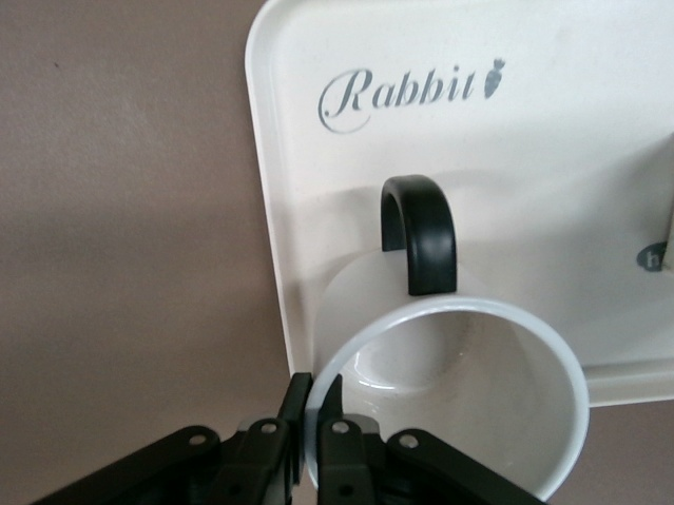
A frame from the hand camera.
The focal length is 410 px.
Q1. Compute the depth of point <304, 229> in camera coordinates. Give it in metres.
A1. ~0.206 meters

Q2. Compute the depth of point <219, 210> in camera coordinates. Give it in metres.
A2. ~0.206 meters

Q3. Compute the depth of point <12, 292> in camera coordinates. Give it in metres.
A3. ~0.217 meters

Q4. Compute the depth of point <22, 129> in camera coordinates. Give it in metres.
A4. ~0.195 meters

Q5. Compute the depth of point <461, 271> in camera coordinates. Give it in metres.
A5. ~0.166 meters

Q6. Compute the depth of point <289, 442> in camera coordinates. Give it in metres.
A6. ~0.115 meters

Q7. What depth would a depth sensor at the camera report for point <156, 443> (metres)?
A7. ~0.109 meters

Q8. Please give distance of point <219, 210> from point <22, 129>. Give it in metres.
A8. ~0.099 meters

